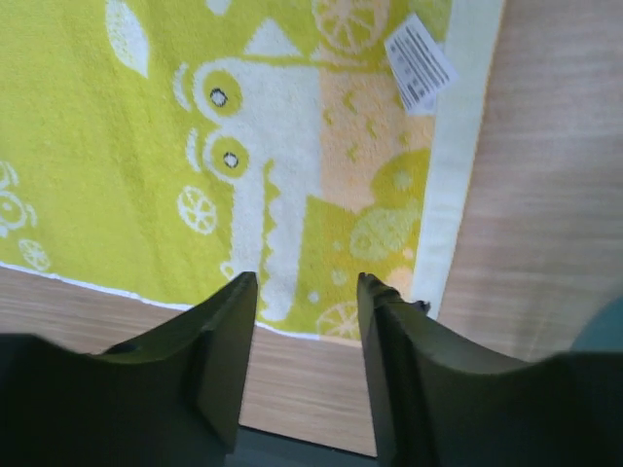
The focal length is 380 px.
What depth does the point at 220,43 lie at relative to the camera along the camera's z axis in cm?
18.8

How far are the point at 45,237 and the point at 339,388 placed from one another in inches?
10.98

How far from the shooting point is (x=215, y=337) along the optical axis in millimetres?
87

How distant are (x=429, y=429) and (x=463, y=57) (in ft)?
0.497

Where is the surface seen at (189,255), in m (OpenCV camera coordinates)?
(-0.090, 0.016, 0.278)

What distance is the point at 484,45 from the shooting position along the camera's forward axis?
0.511 feet

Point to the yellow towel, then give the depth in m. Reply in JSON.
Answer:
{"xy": [293, 147], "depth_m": 0.207}

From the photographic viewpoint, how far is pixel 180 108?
0.704 ft

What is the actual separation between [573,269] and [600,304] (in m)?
0.026

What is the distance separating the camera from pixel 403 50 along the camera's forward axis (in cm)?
16.6

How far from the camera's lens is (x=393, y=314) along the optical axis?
9.9 centimetres

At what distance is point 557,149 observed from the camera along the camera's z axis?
0.167m

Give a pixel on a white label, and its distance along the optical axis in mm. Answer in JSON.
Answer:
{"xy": [419, 60], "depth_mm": 166}

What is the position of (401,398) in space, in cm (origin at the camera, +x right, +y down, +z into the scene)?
(1.9, 3.6, 8.2)

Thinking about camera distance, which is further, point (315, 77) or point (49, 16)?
point (49, 16)

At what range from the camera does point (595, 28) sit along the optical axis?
0.468 feet

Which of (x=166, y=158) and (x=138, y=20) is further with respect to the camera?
(x=166, y=158)

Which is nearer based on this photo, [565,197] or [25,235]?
[565,197]

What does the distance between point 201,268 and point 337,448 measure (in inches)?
8.64
